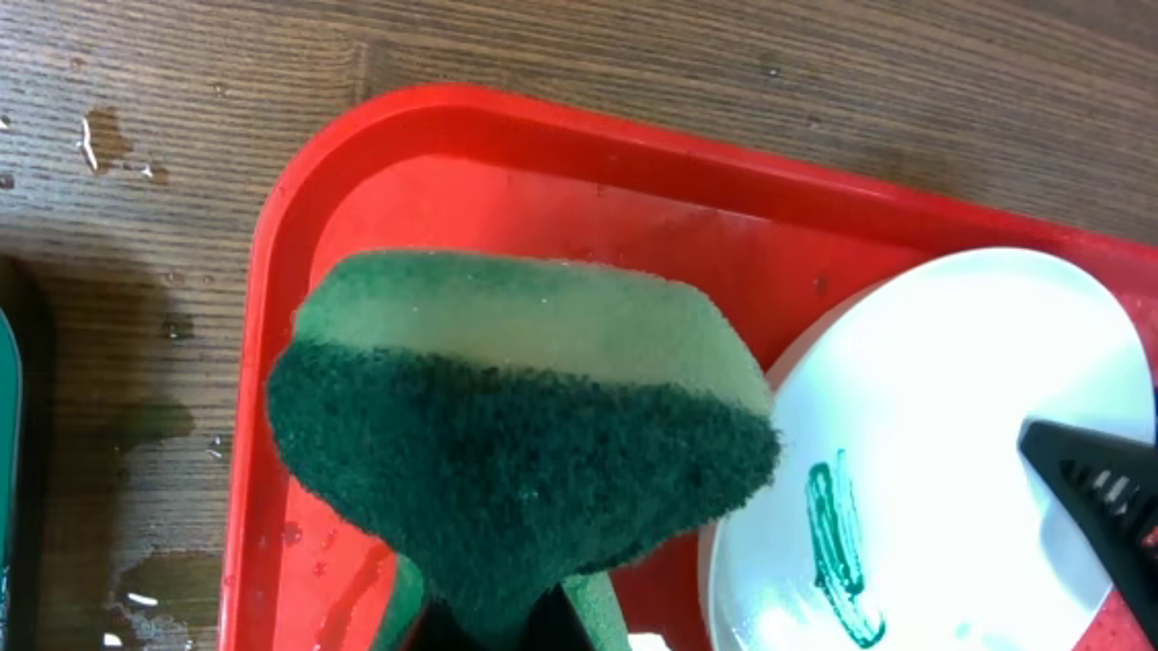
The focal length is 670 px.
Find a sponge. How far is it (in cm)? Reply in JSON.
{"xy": [522, 399], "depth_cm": 6.8}
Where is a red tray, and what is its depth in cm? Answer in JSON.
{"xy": [467, 167], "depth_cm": 17.1}
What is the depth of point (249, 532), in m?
0.166
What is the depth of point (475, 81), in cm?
17.0
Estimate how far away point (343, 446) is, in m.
0.070
